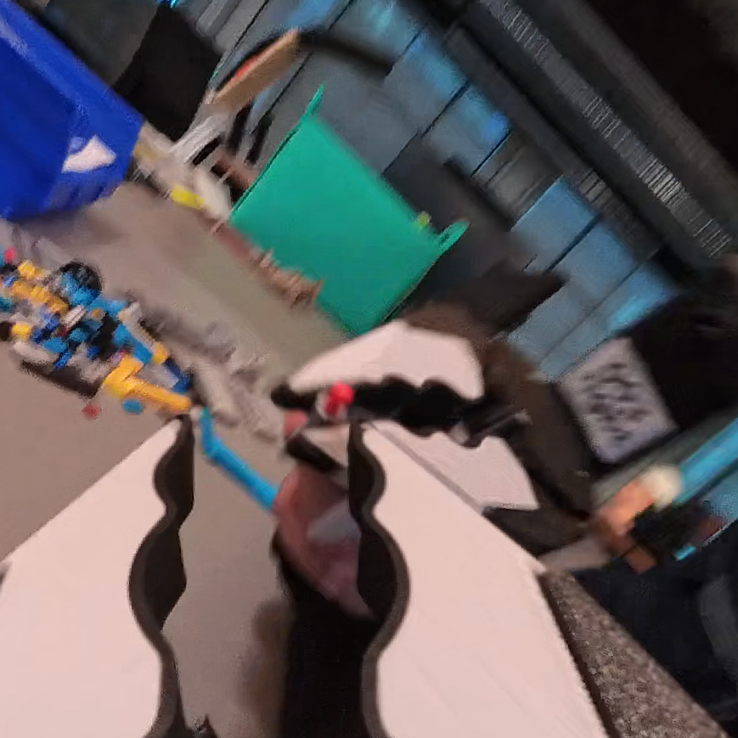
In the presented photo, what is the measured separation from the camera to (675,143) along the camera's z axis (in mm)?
5168

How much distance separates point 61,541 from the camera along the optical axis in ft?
0.298

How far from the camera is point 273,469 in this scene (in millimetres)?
505

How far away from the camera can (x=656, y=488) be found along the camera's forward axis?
3739mm

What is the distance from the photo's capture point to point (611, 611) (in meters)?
0.405

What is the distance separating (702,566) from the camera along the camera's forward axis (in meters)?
0.416

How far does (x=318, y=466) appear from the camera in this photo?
0.546 ft
